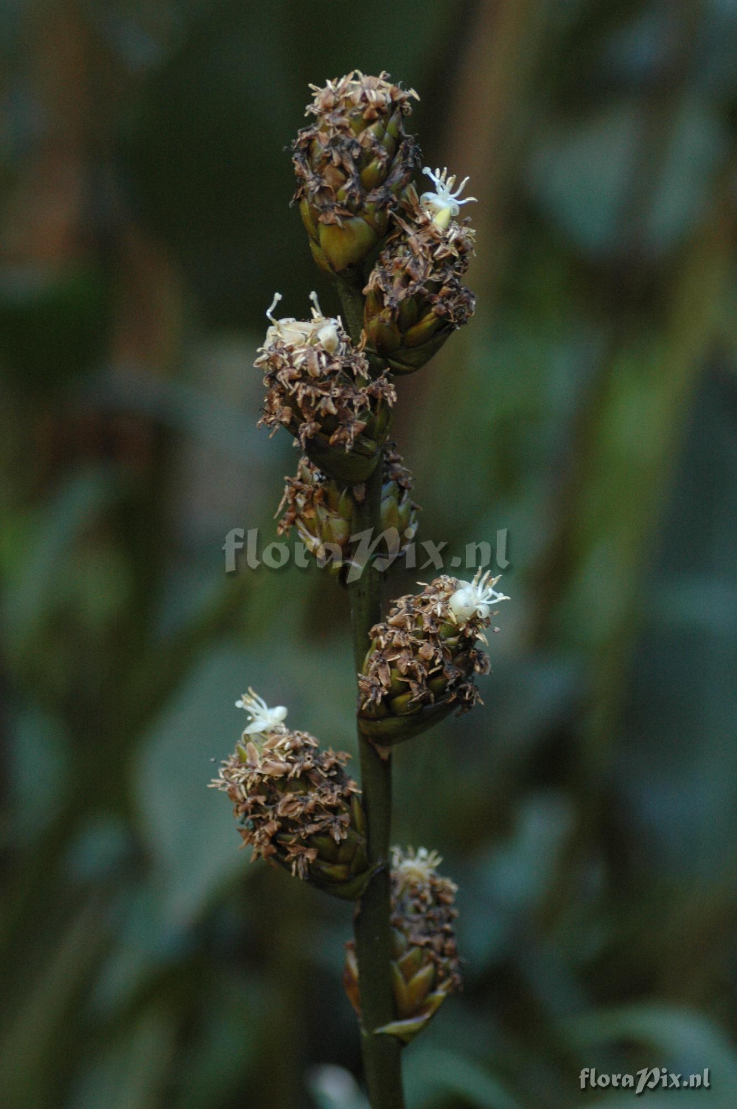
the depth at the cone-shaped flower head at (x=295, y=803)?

The cone-shaped flower head at (x=295, y=803) has a depth from the camera of 27.5cm.

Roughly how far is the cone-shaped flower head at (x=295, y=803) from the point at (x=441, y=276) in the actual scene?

In the real scene, the cone-shaped flower head at (x=295, y=803) and the point at (x=441, y=276) are separated by 9.0cm, point to point.

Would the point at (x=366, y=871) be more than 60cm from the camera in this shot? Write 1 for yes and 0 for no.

0

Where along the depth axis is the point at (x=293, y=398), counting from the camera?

Along the camera's viewing axis, the point at (x=293, y=398) is 26.6cm out.

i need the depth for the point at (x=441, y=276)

The camera sees the point at (x=441, y=276) at a depth of 26.9cm.

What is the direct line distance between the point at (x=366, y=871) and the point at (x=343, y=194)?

In the real scene, the point at (x=366, y=871) and the point at (x=343, y=194) are separated by 11.1cm, point to point.

